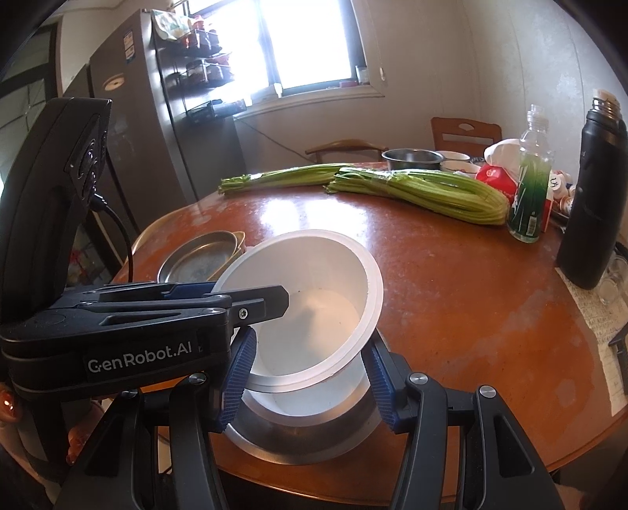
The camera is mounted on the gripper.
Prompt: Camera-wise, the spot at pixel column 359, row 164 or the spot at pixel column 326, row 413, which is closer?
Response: the spot at pixel column 326, row 413

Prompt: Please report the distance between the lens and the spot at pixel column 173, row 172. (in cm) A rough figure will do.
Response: 88 cm

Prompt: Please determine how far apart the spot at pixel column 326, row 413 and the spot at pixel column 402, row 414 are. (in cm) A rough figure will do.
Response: 8 cm

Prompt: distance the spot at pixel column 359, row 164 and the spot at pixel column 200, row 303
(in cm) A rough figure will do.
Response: 78 cm

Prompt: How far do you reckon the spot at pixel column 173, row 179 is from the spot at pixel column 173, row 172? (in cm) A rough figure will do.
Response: 3 cm

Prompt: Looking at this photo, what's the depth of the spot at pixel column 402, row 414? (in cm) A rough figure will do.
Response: 6 cm

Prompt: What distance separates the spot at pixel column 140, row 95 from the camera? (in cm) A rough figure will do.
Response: 65 cm

